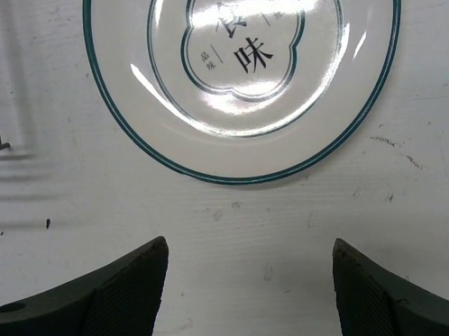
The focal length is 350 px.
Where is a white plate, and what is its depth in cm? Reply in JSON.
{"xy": [238, 85], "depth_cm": 21.3}
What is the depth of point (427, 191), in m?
0.22
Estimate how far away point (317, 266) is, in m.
0.24
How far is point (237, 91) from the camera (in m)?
0.21
